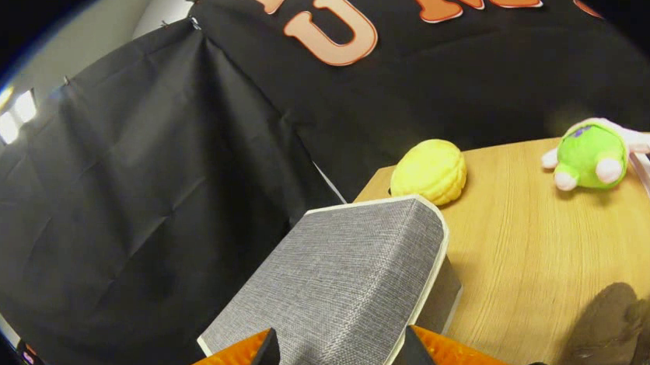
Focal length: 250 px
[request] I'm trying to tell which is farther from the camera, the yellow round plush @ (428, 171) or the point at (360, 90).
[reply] the point at (360, 90)
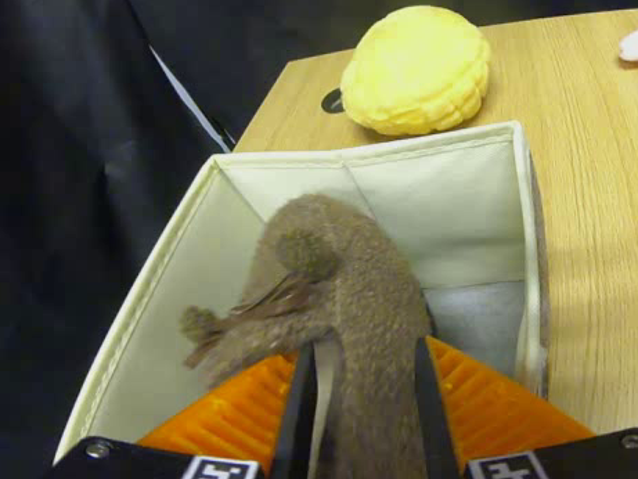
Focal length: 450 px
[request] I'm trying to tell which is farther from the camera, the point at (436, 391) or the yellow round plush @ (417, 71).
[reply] the yellow round plush @ (417, 71)
